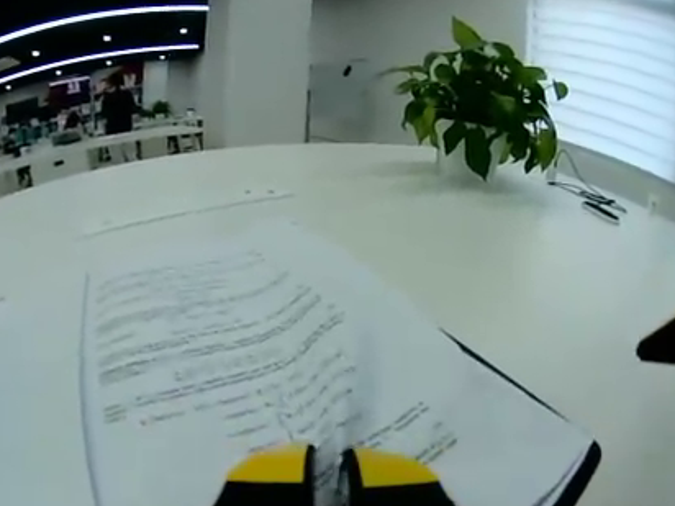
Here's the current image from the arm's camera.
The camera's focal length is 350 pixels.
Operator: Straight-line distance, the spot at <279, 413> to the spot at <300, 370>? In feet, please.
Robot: approximately 0.1 ft
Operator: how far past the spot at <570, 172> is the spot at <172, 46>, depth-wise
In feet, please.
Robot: approximately 11.6 ft
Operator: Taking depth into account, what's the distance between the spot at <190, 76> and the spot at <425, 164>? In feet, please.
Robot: approximately 22.7 ft
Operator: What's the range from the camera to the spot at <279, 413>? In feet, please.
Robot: approximately 0.4 ft
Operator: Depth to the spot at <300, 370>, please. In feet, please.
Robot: approximately 0.5 ft
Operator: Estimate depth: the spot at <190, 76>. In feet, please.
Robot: approximately 19.5 ft
